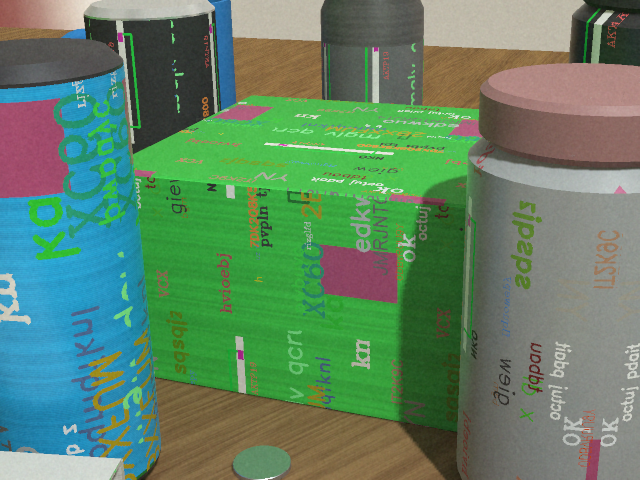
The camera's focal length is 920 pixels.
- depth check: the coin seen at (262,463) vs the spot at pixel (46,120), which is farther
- The coin seen at (262,463), it's more distant.
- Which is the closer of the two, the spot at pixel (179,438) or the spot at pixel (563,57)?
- Going with the spot at pixel (179,438).
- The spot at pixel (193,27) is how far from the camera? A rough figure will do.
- 45 cm, roughly.
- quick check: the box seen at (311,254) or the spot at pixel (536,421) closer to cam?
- The spot at pixel (536,421) is closer to the camera.
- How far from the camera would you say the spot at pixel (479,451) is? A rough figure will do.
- About 26 cm from the camera.
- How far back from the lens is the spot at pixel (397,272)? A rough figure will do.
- Estimated at 30 cm.
